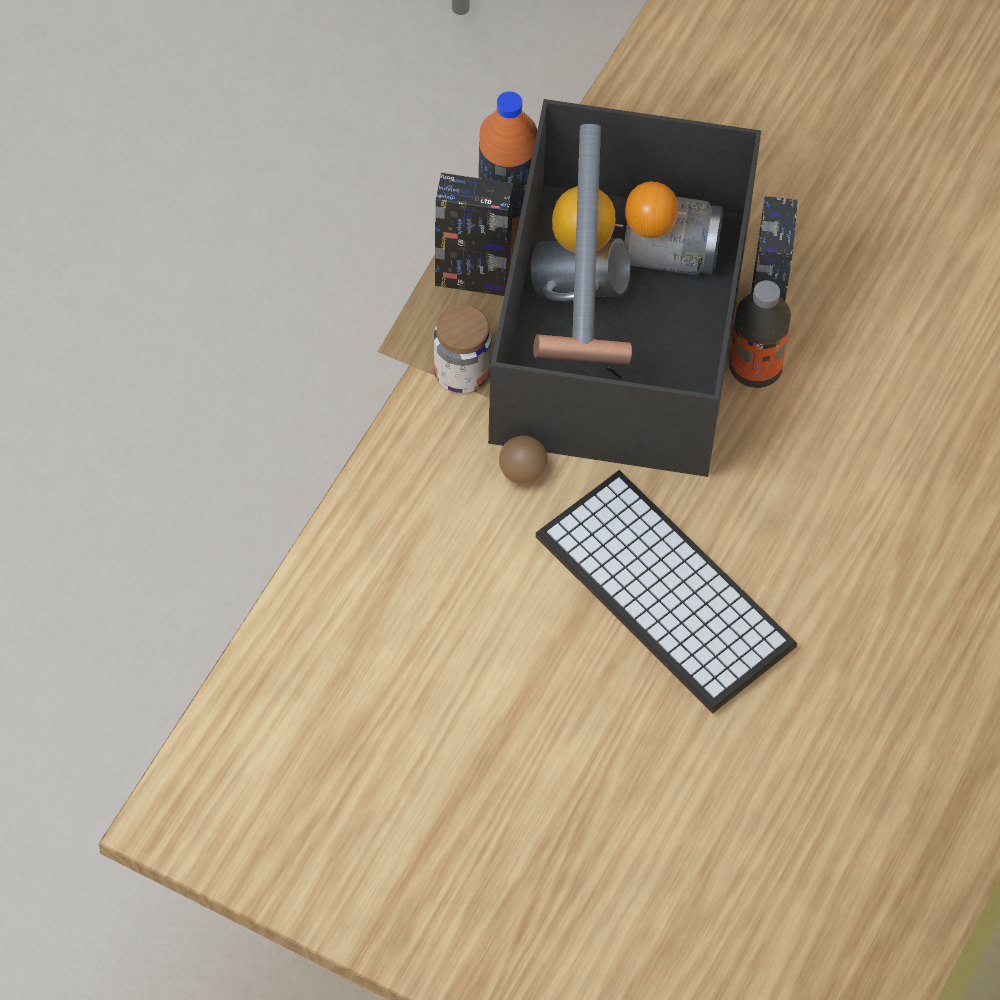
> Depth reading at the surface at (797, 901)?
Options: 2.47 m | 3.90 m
3.90 m
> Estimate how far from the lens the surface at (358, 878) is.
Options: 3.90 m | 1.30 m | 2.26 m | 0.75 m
3.90 m
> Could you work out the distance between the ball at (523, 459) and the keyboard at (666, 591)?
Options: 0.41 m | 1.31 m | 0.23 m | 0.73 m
0.23 m
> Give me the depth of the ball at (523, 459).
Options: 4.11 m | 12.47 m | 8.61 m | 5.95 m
4.11 m
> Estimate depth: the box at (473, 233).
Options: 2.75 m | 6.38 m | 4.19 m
4.19 m
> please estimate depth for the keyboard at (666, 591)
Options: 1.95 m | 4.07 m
4.07 m
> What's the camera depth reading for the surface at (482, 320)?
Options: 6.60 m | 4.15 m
4.15 m
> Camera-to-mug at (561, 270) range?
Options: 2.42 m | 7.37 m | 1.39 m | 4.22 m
4.22 m
